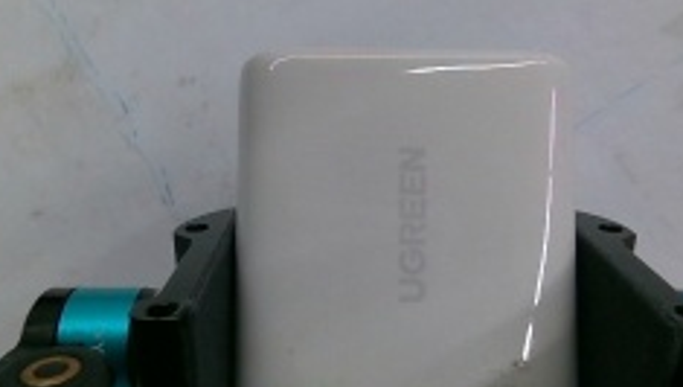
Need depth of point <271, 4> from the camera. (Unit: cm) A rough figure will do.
The z-distance from the camera to point <271, 4> is 16 centimetres.
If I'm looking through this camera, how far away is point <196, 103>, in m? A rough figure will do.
From the lens, point <196, 103> is about 0.15 metres away.
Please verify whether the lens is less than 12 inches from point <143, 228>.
Yes
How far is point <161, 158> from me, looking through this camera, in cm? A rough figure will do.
Measured from the camera, point <161, 158> is 15 centimetres away.
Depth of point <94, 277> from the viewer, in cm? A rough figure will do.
The z-distance from the camera to point <94, 277> is 14 centimetres.
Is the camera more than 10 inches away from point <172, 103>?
No
